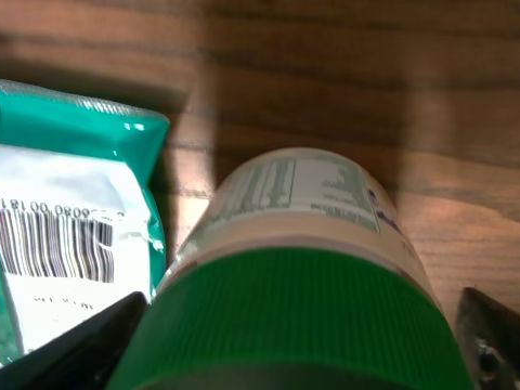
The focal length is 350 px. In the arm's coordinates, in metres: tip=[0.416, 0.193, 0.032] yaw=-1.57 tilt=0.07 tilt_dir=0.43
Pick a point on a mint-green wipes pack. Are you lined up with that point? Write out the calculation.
Mint-green wipes pack: at (59, 233)
Going straight down, the gripper lands at: (301, 246)
Offset right in the image ~ -0.081 m
Offset up in the image ~ 0.012 m
Image right, in the arm's axes = (cos(yaw), sin(yaw)) = (cos(-1.57), sin(-1.57)) = (0.001, -1.000)
Image up, in the arm's axes = (-sin(yaw), cos(yaw)) = (1.000, 0.001)
Move = offset right * image right + offset up * image up = -0.081 * (0.001, -1.000) + 0.012 * (1.000, 0.001) = (0.012, 0.081) m
Goal = tip + move = (0.416, 0.193) + (0.012, 0.081) = (0.428, 0.274) m
Length of the move = sqrt(0.012**2 + 0.081**2) = 0.082 m
Lined up (within 0.02 m)? 0.082 >= 0.02, so no
